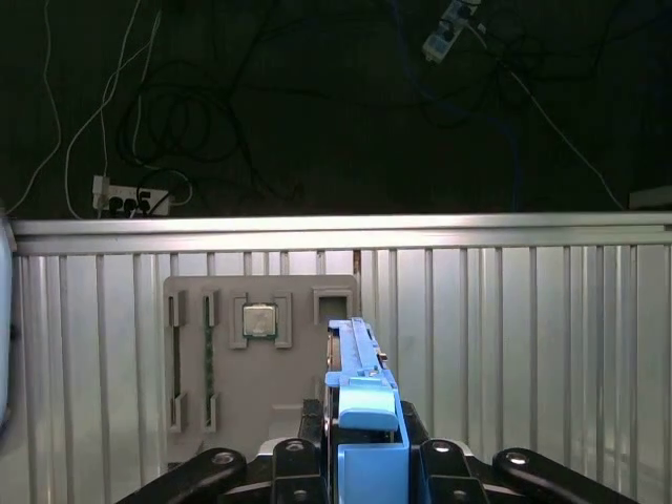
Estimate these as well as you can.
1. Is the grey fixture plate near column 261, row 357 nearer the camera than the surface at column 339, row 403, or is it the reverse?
surface at column 339, row 403
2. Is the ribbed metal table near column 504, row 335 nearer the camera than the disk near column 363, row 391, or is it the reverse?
disk
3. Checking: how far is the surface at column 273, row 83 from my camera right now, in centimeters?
126.8
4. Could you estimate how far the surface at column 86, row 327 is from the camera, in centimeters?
44.8
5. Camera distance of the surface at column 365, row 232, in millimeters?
460
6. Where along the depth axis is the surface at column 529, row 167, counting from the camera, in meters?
1.306
